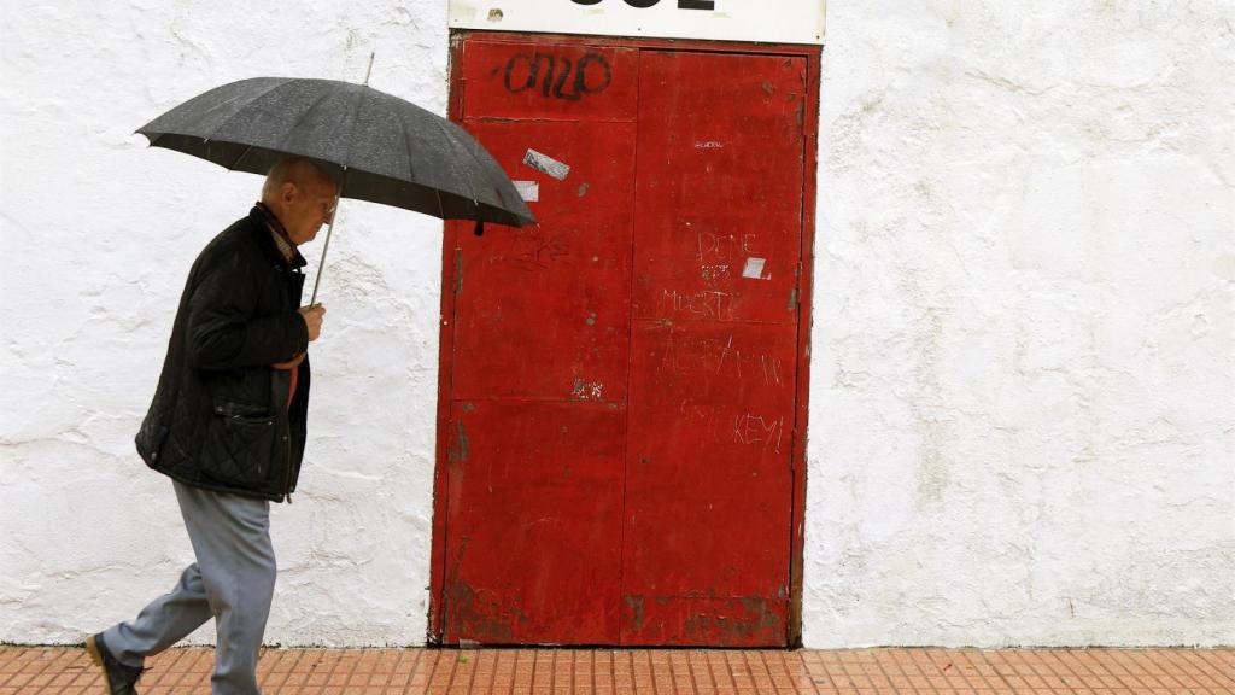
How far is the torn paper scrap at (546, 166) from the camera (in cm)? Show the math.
Edge pixels: (524, 154), (568, 175)
Actual size ≈ 19.9 cm
Size in pixels = √((568 - 524)² + (175 - 154)²) = 49 px
Focal length ≈ 1270 px
Distance = focal length · actual size / size in pixels = 1270 · 19.9 / 49 = 515.8 cm
